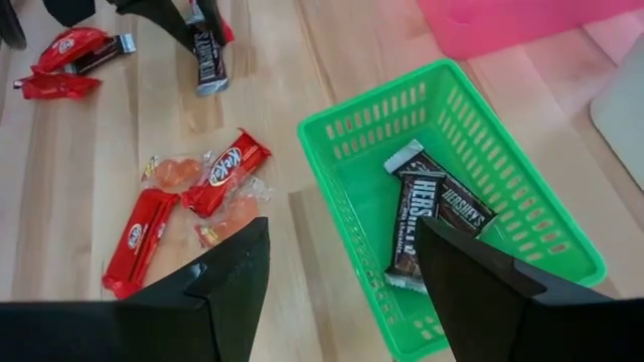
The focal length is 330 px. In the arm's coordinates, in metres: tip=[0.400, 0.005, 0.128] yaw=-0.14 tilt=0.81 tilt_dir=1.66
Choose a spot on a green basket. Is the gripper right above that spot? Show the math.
Green basket: pixel (473, 132)
Spot straight below the gripper: (373, 274)
Error right in the image: about 0.069 m
Error up in the image: about 0.089 m
Image right, in the arm's axes = (cos(yaw), sin(yaw)) = (cos(-0.14), sin(-0.14)) = (0.990, -0.140)
Image up, in the arm's axes = (-sin(yaw), cos(yaw)) = (0.140, 0.990)
Move = error right * image right + error up * image up = 0.069 * (0.990, -0.140) + 0.089 * (0.140, 0.990) = (0.081, 0.078) m
Target = tip + move = (0.400, 0.005) + (0.081, 0.078) = (0.481, 0.083) m
Distance to move = sqrt(0.081^2 + 0.078^2) = 0.112 m
Lined up (within 0.02 m)? 0.112 >= 0.02, so no
